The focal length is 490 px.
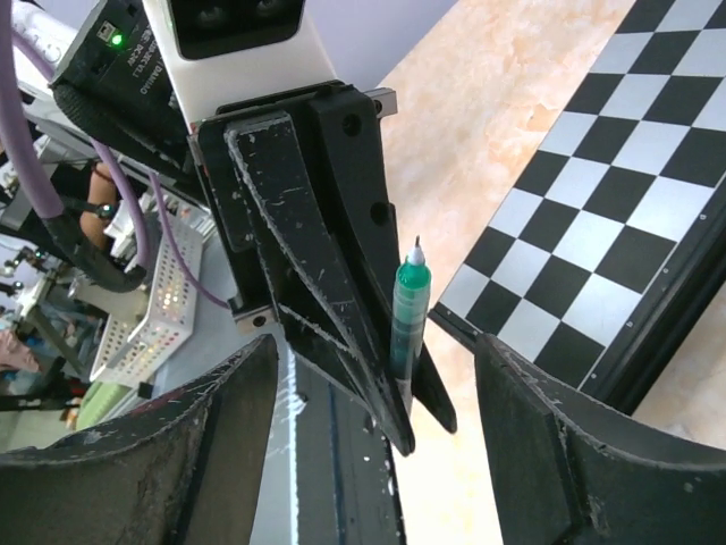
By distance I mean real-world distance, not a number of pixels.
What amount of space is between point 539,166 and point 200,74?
0.913 ft

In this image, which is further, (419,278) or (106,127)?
(106,127)

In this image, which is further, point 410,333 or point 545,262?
point 545,262

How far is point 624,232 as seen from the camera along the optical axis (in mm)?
291

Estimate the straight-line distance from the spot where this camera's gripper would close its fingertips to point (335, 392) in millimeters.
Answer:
364

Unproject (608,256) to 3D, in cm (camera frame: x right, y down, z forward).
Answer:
(15.1, -1.0, 29.3)

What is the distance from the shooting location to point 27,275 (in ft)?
9.554

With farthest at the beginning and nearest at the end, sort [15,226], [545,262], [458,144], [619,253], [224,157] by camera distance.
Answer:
[15,226] > [458,144] > [545,262] > [619,253] > [224,157]

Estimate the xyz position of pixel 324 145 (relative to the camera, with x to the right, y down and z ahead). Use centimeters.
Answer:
(-1.3, -4.3, 16.9)

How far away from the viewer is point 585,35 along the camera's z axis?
17.64 inches

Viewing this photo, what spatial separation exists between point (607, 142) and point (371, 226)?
0.239 m

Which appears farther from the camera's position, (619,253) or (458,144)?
(458,144)

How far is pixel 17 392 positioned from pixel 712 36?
404.6 centimetres

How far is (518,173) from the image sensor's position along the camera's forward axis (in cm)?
43.9

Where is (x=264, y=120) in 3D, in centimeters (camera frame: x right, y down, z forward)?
(-3.1, -4.9, 16.0)

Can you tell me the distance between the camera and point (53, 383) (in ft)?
10.261

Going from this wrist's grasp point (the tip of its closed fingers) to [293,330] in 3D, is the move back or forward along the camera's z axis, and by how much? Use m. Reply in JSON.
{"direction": "forward", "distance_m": 0.056}

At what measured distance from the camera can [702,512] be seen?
1.80 inches

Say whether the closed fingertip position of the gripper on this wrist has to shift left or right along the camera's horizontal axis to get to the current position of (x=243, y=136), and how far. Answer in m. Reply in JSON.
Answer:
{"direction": "left", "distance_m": 0.042}

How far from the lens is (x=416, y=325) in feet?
0.460

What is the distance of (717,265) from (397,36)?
63.0cm

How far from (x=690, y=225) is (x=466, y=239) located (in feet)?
0.687

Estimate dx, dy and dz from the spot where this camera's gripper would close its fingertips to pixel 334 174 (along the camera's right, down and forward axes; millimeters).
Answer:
(-14, -55, 22)

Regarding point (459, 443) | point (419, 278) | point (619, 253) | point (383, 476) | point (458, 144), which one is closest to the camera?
point (419, 278)

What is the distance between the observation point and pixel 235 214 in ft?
0.594

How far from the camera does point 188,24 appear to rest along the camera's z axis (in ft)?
0.504

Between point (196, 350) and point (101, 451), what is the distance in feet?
2.573
